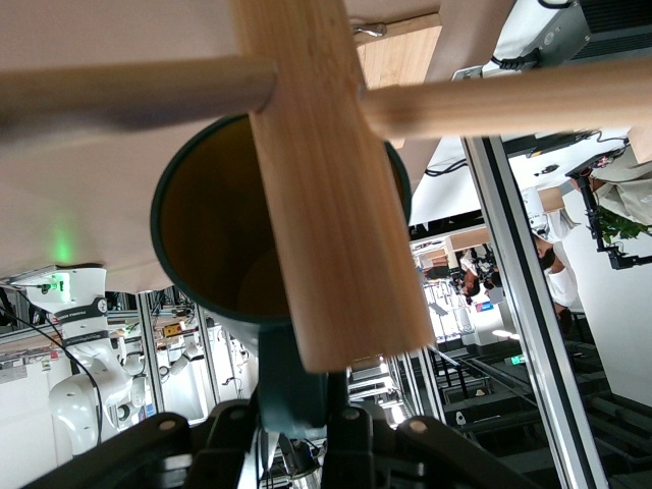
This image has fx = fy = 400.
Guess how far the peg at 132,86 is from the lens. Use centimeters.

6.1 cm.

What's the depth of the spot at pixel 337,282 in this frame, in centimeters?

7.3 cm.

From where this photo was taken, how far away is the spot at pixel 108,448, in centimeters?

10.0 cm.

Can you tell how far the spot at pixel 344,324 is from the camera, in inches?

2.9 in.

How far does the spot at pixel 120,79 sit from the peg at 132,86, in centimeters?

0.2 cm.

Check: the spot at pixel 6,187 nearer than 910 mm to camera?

Yes.

